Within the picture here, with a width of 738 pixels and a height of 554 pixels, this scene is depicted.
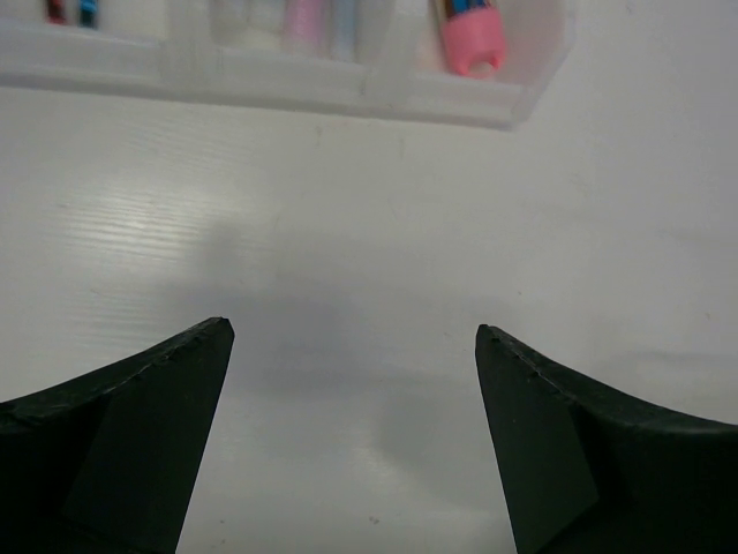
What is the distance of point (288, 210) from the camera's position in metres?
0.324

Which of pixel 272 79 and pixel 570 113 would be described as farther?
pixel 570 113

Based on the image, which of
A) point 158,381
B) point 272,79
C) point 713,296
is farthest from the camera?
point 713,296

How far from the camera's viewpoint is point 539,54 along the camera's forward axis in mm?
320

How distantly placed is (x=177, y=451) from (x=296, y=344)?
0.222 metres

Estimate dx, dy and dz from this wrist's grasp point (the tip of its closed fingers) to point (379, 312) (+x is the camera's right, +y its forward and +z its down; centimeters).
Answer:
(1.4, 20.3, 0.7)

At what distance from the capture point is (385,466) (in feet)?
1.190

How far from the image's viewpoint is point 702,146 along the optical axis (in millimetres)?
451

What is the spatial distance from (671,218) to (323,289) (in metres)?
0.356

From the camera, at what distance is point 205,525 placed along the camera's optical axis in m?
0.321

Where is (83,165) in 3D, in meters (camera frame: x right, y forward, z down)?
(-0.179, 0.281, -0.073)

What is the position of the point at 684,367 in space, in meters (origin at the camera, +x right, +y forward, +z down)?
(0.326, 0.463, 0.089)

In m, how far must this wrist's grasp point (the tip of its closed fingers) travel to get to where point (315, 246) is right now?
0.190

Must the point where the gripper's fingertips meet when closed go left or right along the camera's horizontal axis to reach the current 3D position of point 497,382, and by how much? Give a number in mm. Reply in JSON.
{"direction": "right", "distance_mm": 41}

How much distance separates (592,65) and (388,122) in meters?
0.207

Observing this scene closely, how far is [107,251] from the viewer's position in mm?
289

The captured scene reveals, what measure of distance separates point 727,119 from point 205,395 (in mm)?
565

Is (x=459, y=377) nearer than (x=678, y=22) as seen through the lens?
Yes

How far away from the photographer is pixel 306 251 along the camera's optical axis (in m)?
0.330

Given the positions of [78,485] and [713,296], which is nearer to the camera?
[78,485]

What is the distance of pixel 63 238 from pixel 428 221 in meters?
0.252

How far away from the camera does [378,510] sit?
1.193 ft

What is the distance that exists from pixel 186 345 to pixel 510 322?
1.057ft

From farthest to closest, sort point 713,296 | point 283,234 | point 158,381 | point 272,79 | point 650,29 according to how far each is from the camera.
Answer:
point 713,296
point 650,29
point 283,234
point 272,79
point 158,381

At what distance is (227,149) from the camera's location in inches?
12.13

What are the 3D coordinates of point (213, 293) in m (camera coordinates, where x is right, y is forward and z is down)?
(-0.107, 0.312, 0.009)

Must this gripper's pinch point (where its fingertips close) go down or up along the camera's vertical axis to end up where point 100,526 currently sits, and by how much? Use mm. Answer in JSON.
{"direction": "down", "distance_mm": 28}
